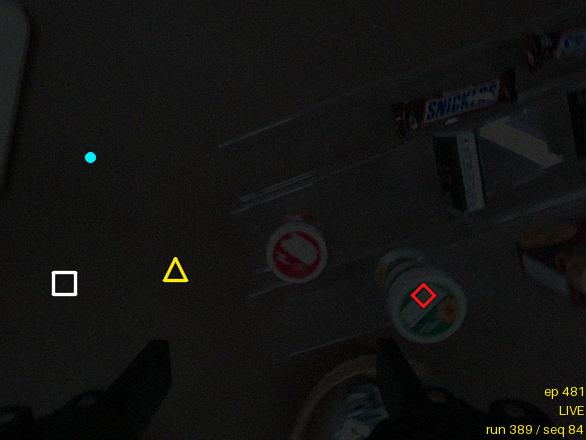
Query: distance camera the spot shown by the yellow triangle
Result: Approximately 50.9 centimeters
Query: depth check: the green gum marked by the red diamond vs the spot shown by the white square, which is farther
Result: The spot shown by the white square
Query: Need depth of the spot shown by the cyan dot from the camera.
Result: Approximately 48.3 centimeters
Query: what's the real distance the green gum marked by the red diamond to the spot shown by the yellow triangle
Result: Approximately 36.8 centimeters
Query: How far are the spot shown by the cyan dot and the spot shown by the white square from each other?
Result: Approximately 19.5 centimeters
